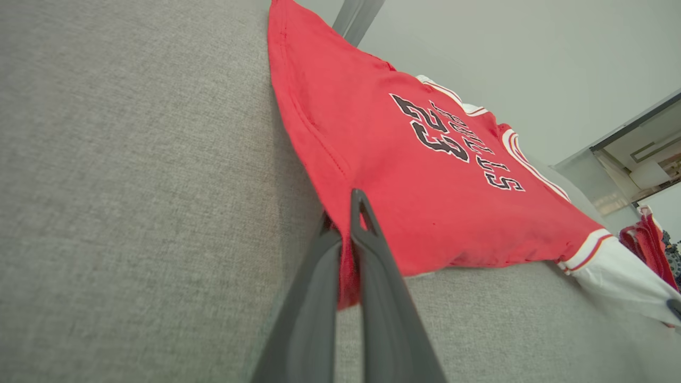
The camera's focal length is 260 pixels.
Operator: How far is the spot at pixel (185, 359) from where the picture was taken? Tell me briefly.
Robot: The depth of the spot at pixel (185, 359) is 9.1 centimetres.
Operator: Estimate the camera's range to the spot at pixel (229, 302). Use a full sentence.
Robot: The distance between the lens and the spot at pixel (229, 302) is 10.7 centimetres.
Operator: Which is the more distant of the spot at pixel (113, 139) and the spot at pixel (494, 362)? Use a full sentence.
Robot: Of the spot at pixel (113, 139) and the spot at pixel (494, 362), the more remote from the camera is the spot at pixel (494, 362).
Operator: Let me know whether the spot at pixel (623, 24) is farther from the camera than 30 centimetres.
Robot: yes
Operator: The spot at pixel (71, 222) is how far from the camera? Use a full sentence.
Robot: The camera depth at the spot at pixel (71, 222) is 9.5 centimetres.
